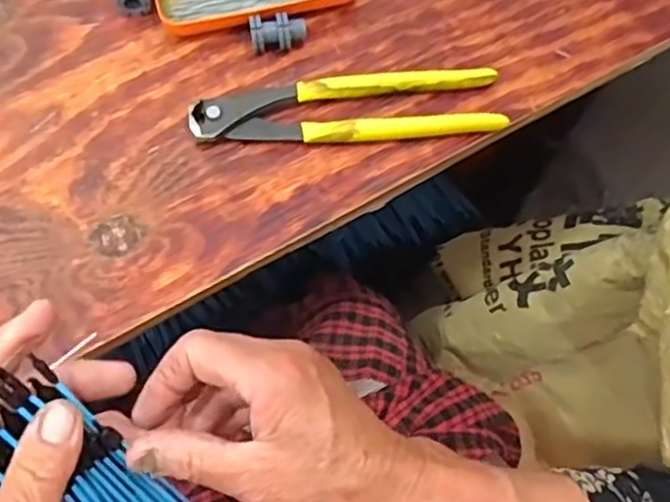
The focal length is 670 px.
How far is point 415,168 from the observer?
442 millimetres

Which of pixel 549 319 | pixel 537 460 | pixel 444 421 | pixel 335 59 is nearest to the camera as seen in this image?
pixel 335 59

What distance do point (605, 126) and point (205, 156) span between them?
0.849 meters

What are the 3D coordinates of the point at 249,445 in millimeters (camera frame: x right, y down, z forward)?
(-38, 86, 299)

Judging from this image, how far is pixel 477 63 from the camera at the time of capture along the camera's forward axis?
18.74 inches

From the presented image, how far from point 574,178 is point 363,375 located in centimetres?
75.1

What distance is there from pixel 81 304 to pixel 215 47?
204 millimetres

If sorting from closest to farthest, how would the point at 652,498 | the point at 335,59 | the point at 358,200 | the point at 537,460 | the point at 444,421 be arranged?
the point at 652,498 < the point at 358,200 < the point at 335,59 < the point at 444,421 < the point at 537,460

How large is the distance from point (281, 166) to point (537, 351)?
1.554 feet

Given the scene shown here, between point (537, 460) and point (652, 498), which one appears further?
point (537, 460)

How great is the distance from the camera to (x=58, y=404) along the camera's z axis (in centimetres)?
28.3

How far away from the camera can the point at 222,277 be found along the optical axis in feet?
1.335

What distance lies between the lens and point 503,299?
0.760 meters

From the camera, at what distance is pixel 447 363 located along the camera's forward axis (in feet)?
2.874

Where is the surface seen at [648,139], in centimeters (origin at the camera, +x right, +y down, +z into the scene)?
(48.2, -17.1, 103.4)

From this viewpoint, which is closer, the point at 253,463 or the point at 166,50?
the point at 253,463

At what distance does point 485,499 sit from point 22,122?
36.8cm

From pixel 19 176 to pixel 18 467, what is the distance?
0.224m

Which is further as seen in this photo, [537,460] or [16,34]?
[537,460]

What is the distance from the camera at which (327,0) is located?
0.489m

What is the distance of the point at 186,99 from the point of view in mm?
459

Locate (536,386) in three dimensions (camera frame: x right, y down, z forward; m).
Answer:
(0.265, 0.179, 0.887)

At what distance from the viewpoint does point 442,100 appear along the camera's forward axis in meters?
0.463
